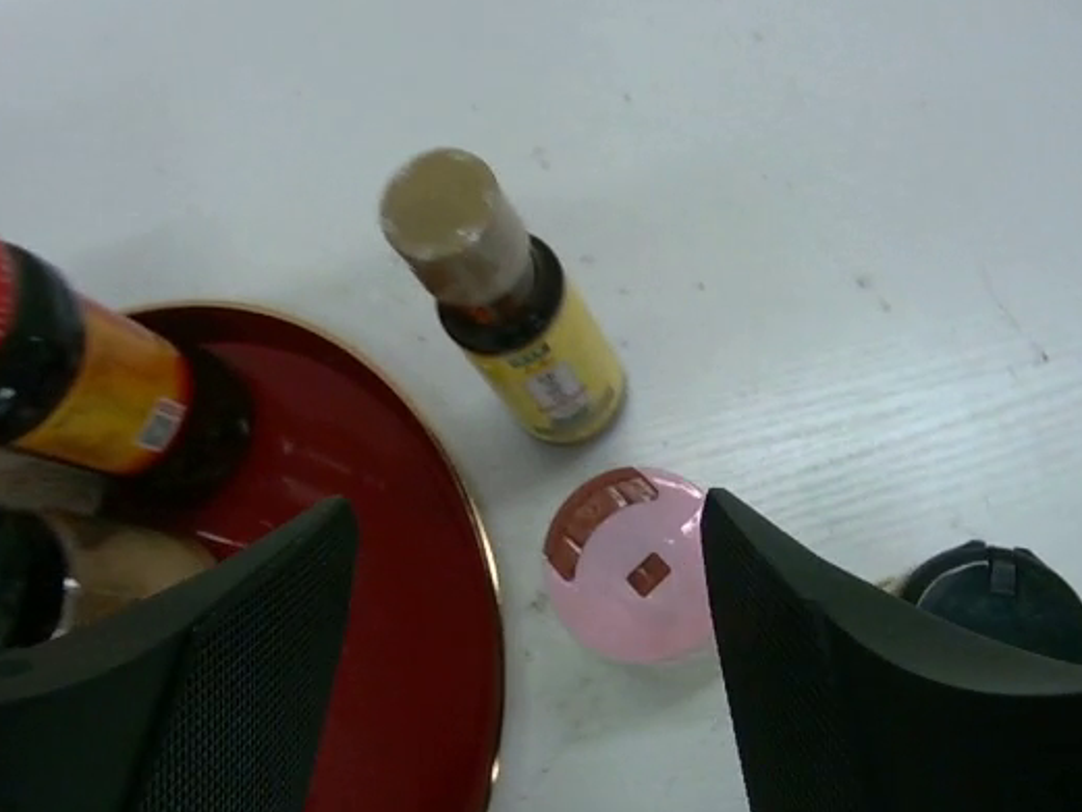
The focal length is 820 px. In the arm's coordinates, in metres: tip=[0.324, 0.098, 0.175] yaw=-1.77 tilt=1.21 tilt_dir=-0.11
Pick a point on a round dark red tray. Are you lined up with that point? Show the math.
Round dark red tray: pixel (406, 771)
Where the gripper would land if lowered vertically: (587, 552)
Error right in the picture ≈ -0.090 m
Error up in the picture ≈ -0.060 m
Picture right, in the arm's axes = (cos(yaw), sin(yaw)) = (cos(-1.77), sin(-1.77)) = (-0.198, -0.980)
Picture up, in the arm's axes = (-sin(yaw), cos(yaw)) = (0.980, -0.198)
Move = error right * picture right + error up * picture up = -0.090 * (-0.198, -0.980) + (-0.060) * (0.980, -0.198) = (-0.041, 0.100) m
New position = tip + move = (0.324, 0.098) + (-0.041, 0.100) = (0.283, 0.198) m
Distance to move = sqrt((-0.041)^2 + 0.100^2) = 0.108 m
Lined up (within 0.02 m)? 0.108 >= 0.02, so no
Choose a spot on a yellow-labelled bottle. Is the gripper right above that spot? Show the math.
Yellow-labelled bottle: pixel (511, 306)
Where the gripper would land if lowered vertically: (587, 552)
Error right in the picture ≈ -0.016 m
Error up in the picture ≈ 0.062 m
Picture right, in the arm's axes = (cos(yaw), sin(yaw)) = (cos(-1.77), sin(-1.77)) = (-0.198, -0.980)
Picture up, in the arm's axes = (-sin(yaw), cos(yaw)) = (0.980, -0.198)
Move = error right * picture right + error up * picture up = -0.016 * (-0.198, -0.980) + 0.062 * (0.980, -0.198) = (0.064, 0.003) m
New position = tip + move = (0.324, 0.098) + (0.064, 0.003) = (0.388, 0.101) m
Distance to move = sqrt(0.064^2 + 0.003^2) = 0.064 m
Lined up (within 0.02 m)? 0.064 >= 0.02, so no
